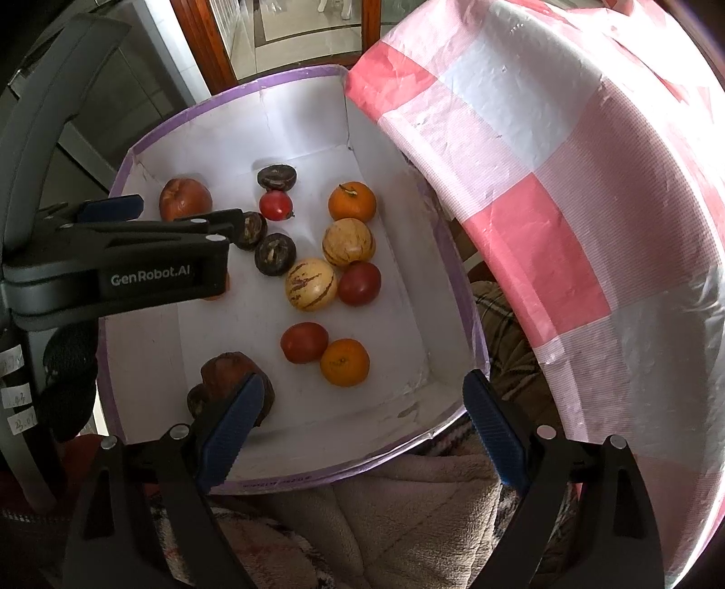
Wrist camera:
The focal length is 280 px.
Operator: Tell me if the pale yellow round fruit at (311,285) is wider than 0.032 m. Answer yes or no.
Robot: yes
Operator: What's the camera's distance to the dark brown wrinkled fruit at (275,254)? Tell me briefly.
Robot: The camera is 0.244 m from the dark brown wrinkled fruit at (275,254).
